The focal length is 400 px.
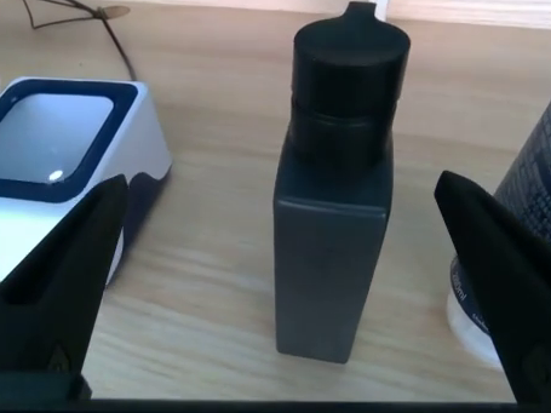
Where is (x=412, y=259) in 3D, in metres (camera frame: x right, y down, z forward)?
(0.077, 0.030, 0.228)

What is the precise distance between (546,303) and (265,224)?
17.9 cm

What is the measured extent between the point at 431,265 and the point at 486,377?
6.1cm

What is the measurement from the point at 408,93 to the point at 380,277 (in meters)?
0.189

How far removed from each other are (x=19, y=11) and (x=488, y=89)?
1.856ft

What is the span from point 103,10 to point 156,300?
1.426ft

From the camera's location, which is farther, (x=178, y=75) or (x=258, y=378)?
(x=178, y=75)

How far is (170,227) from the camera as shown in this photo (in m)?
0.250

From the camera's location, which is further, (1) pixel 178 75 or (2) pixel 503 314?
(1) pixel 178 75

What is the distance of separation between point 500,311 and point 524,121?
272 mm

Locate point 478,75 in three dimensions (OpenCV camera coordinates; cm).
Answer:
(17.8, -11.5, 35.2)

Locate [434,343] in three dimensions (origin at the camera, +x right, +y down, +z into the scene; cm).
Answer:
(7.7, 6.7, 19.6)

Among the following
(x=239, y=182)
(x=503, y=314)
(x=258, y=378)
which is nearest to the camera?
(x=503, y=314)

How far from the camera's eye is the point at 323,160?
0.118 m

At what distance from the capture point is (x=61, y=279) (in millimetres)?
78

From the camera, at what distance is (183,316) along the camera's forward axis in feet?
0.690

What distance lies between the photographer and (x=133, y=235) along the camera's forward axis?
0.240m

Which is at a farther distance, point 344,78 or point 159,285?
point 159,285

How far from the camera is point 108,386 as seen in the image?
0.187m

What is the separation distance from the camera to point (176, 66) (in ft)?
1.263

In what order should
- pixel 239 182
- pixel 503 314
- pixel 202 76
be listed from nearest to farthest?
1. pixel 503 314
2. pixel 239 182
3. pixel 202 76

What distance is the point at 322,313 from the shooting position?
157mm

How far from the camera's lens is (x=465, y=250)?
108 mm
